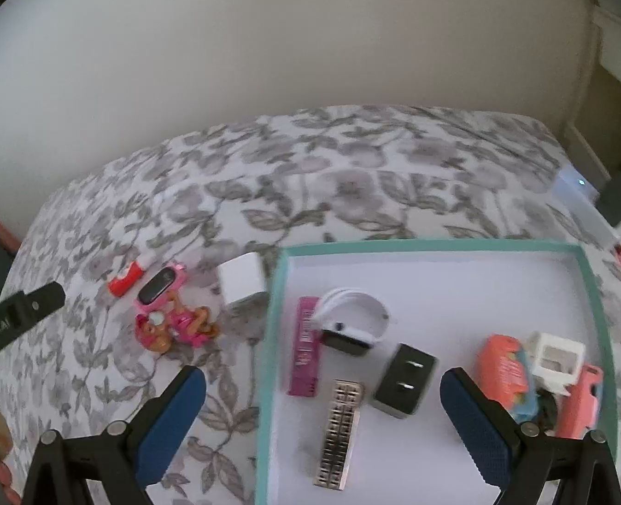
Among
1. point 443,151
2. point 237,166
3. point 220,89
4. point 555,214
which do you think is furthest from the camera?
point 220,89

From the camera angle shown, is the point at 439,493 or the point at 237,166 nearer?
the point at 439,493

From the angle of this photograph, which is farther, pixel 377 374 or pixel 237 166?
pixel 237 166

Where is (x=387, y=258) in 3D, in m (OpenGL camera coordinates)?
(0.067, -0.004, -0.242)

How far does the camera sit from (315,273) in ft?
0.831

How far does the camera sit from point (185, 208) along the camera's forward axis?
1.129 ft

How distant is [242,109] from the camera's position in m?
0.468

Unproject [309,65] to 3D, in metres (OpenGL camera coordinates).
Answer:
(-0.005, 0.311, -0.396)

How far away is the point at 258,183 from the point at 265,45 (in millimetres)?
264

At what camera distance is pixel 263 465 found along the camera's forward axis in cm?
15.3

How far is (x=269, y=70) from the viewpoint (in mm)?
408

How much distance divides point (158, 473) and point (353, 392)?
148 millimetres

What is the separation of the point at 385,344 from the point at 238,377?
126mm

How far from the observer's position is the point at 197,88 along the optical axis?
1.422 ft

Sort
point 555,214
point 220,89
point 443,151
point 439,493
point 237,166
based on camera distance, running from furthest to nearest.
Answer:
point 220,89 → point 237,166 → point 443,151 → point 555,214 → point 439,493

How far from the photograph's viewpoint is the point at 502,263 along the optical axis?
22.2cm

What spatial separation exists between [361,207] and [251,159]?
18.0 cm

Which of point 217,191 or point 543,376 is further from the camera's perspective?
point 217,191

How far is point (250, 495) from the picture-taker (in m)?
0.159

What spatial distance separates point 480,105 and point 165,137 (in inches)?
24.23

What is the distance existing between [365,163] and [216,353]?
0.266m

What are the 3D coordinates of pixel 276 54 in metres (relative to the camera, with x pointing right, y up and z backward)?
(-0.059, 0.329, -0.382)

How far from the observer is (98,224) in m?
0.402
